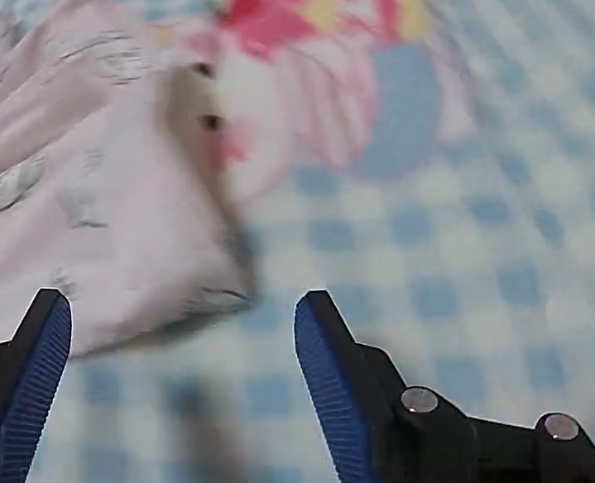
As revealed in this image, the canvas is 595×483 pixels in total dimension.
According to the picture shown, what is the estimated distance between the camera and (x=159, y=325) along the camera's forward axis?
0.166 metres

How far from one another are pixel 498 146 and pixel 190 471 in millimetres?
154

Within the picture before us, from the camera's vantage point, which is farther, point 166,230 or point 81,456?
point 166,230

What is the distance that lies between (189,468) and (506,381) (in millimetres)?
95

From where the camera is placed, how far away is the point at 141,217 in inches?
7.30

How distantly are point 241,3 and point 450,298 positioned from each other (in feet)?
0.674

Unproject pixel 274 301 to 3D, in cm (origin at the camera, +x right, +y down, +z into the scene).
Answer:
(-0.7, 1.9, 16.5)

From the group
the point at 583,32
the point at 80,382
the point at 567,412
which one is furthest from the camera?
the point at 583,32

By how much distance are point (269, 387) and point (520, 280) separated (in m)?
0.084

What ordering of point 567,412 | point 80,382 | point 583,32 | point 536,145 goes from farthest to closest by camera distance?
point 583,32 > point 536,145 > point 80,382 > point 567,412

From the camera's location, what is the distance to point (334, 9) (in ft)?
0.818

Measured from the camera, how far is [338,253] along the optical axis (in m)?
0.171

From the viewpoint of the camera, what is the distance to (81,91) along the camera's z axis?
0.808 feet

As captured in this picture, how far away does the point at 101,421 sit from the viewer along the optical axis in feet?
0.490

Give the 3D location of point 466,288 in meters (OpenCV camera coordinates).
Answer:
(0.053, 0.015, 0.154)

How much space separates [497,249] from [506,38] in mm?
128

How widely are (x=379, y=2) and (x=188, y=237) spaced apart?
0.165 metres

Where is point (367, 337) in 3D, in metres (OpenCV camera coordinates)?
(0.022, 0.029, 0.152)

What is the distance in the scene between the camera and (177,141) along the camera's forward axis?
194 millimetres

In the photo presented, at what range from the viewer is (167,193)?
185 millimetres

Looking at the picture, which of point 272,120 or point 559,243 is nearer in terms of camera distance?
point 559,243

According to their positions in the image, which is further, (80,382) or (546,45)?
(546,45)

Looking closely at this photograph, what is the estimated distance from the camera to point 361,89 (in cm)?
21.3
